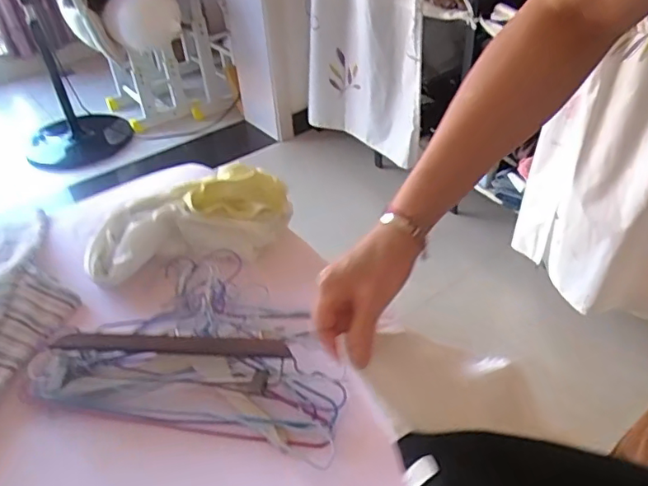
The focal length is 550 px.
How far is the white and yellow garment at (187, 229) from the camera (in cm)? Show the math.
Opposite edges: (86, 249), (292, 208)
Actual span ≈ 34.3 cm
Span in pixels = √((292 - 86)² + (249 - 208)²) = 210 px
Distance = focal length × actual span / span in pixels = 550 × 34.3 / 210 = 89.8 cm
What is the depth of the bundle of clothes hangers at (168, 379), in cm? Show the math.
Opposite edges: (28, 365), (335, 438)
Actual span ≈ 43.5 cm
Span in pixels = √((335 - 28)² + (438 - 365)²) = 316 px
Distance = focal length × actual span / span in pixels = 550 × 43.5 / 316 = 75.7 cm
